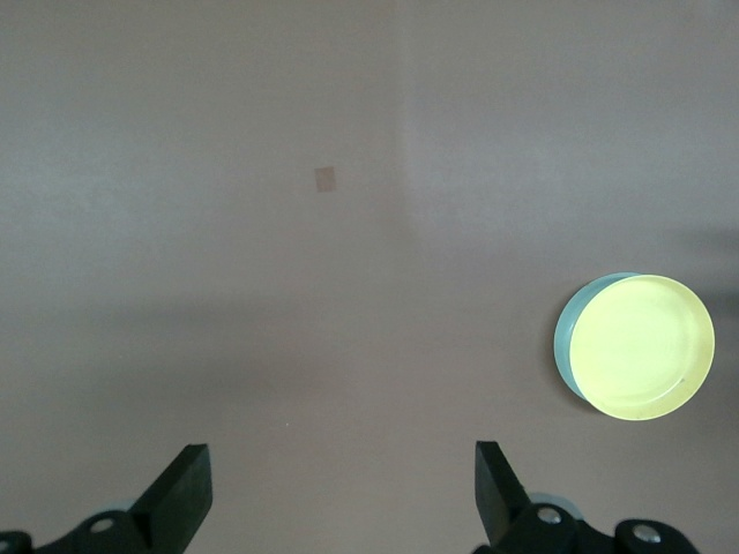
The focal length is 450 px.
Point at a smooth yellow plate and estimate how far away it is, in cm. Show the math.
Pixel: (642, 343)
Endpoints: (570, 347), (714, 347)
Apparent span = 714 - 570 = 144 px
Actual span: about 17.7 cm
Distance = focal length * actual span / apparent span = 450 * 17.7 / 144 = 55.3 cm
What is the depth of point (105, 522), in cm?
10.4
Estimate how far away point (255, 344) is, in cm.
57.0
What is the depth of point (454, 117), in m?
0.548
